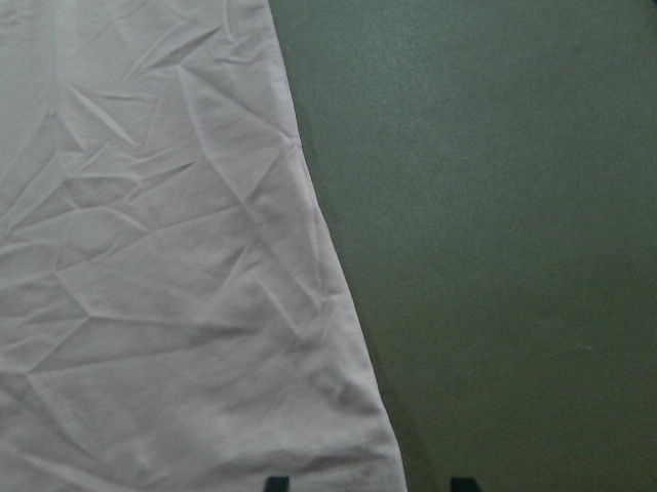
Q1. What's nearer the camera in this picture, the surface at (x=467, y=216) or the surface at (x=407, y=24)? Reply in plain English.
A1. The surface at (x=467, y=216) is closer to the camera.

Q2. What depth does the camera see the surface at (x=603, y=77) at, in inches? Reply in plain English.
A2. It's roughly 7.8 inches from the lens.

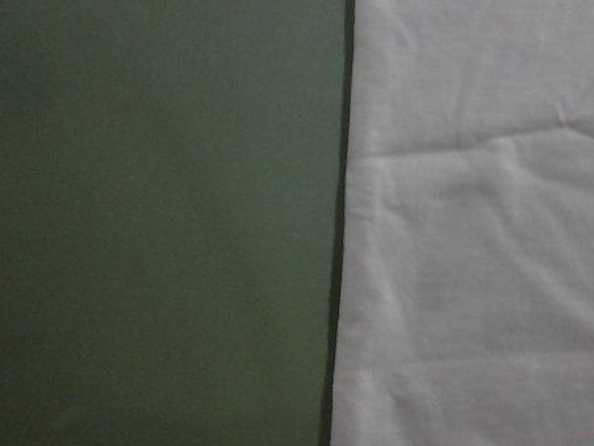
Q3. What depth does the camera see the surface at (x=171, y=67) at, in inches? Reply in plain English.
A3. It's roughly 6.8 inches from the lens.

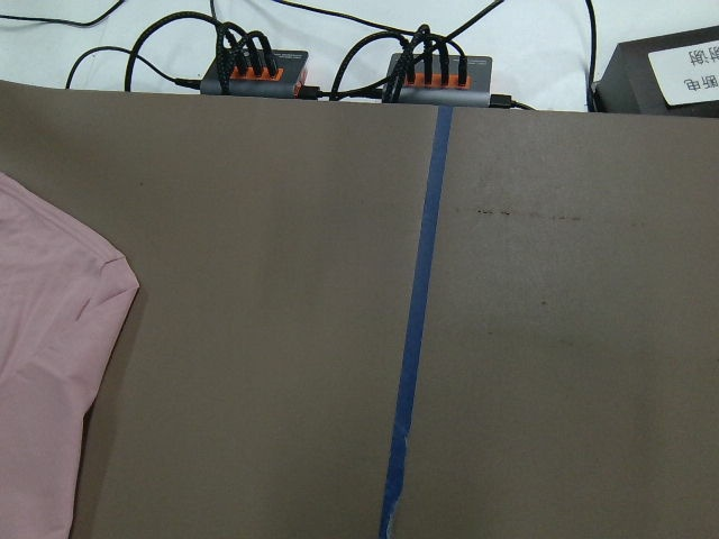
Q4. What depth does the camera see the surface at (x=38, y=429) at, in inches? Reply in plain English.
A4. It's roughly 13.3 inches from the lens.

